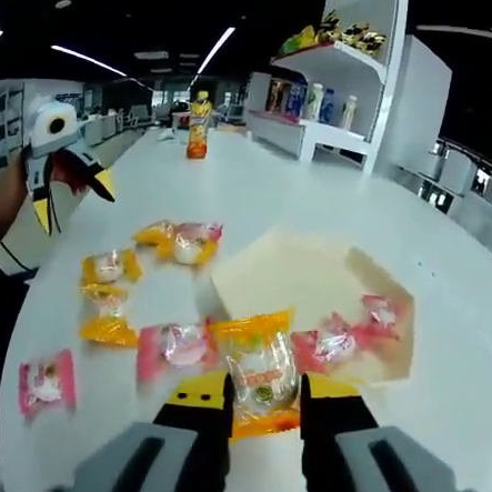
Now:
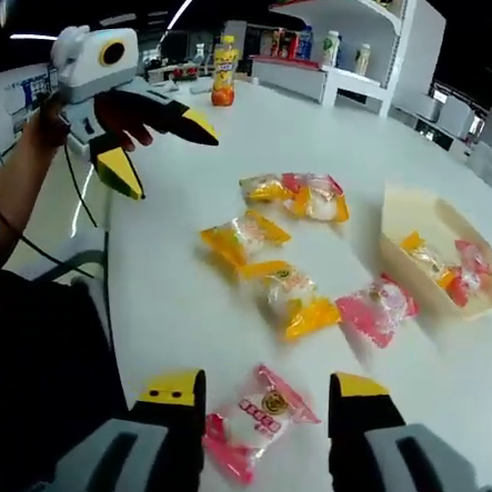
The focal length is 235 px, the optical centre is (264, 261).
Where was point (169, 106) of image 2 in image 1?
[90, 167]
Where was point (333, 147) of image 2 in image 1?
[268, 199]
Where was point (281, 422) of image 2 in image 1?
[46, 382]
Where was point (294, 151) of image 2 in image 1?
[219, 203]
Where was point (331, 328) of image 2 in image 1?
[128, 349]
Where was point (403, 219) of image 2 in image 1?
[289, 269]
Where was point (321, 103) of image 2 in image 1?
[298, 158]
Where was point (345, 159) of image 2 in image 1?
[271, 210]
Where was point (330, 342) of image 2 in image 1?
[121, 359]
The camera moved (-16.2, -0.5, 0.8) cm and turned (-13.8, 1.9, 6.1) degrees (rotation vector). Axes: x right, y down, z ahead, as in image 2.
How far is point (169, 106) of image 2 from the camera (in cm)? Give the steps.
Match in image 1: (90, 167)
Lens distortion: too large to triangulate
Estimated depth: about 17.6 cm
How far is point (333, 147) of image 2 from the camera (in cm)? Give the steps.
Match in image 1: (268, 199)
Lens distortion: too large to triangulate
Estimated depth: about 40.9 cm
